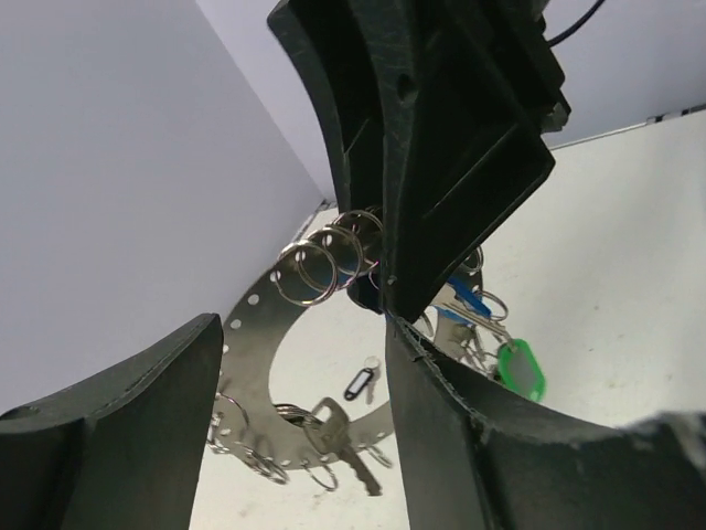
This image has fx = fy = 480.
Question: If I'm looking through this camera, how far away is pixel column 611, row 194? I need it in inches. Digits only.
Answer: 24.1

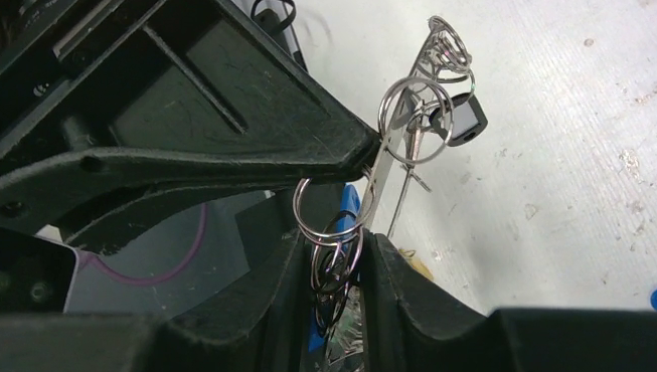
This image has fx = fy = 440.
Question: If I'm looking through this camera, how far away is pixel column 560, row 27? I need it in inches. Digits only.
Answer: 13.8

